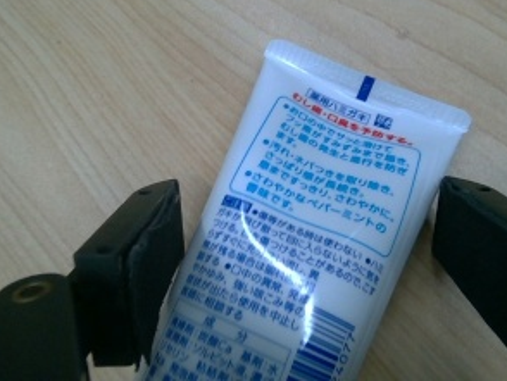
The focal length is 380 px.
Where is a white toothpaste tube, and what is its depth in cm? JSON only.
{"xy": [345, 143], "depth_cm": 10.3}
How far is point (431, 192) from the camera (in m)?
0.10
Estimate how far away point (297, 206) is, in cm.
9.8
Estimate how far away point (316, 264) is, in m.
0.09
